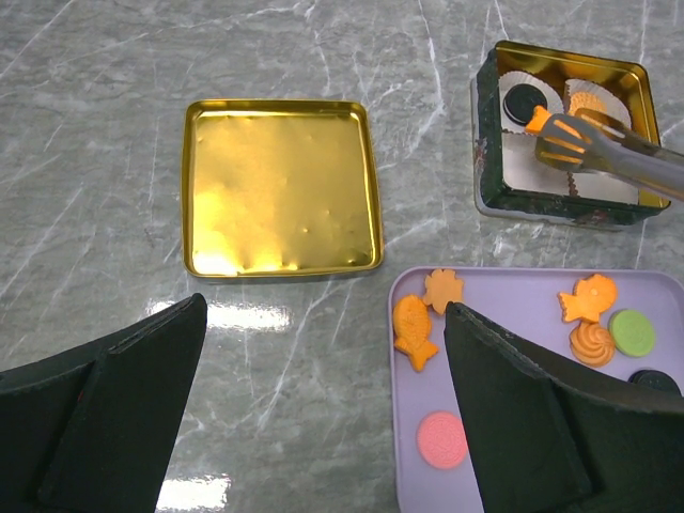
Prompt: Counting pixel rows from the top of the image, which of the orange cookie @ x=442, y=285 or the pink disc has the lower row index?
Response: the orange cookie

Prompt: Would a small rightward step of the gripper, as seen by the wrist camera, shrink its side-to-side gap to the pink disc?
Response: yes

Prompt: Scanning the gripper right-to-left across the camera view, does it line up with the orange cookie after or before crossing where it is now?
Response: before

